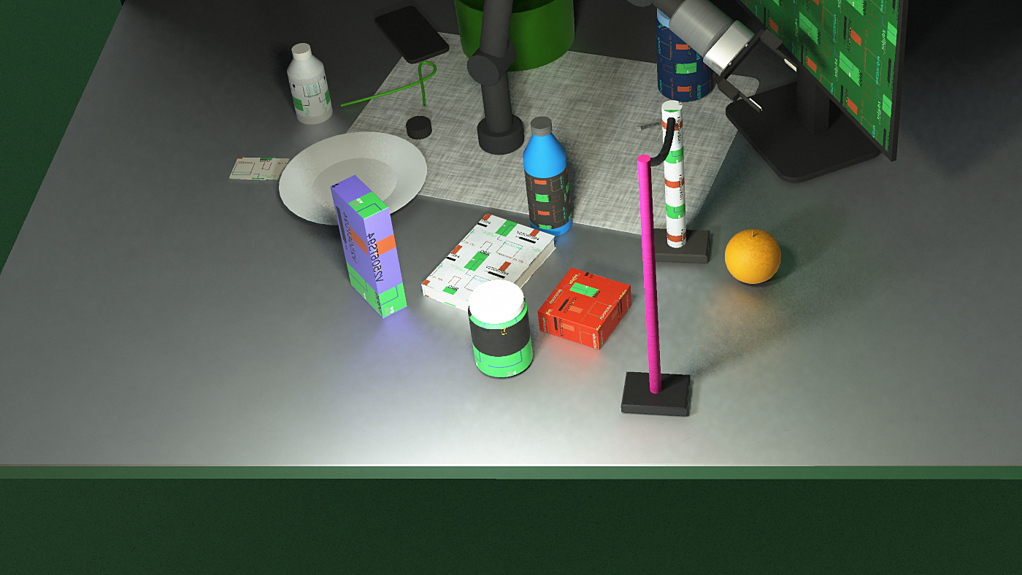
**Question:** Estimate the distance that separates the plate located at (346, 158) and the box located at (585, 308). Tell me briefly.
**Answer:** Best guess: 0.56 metres.

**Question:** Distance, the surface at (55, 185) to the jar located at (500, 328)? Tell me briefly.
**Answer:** approx 0.89 metres

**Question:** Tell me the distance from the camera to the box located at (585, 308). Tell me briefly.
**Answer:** 2.29 metres or so.

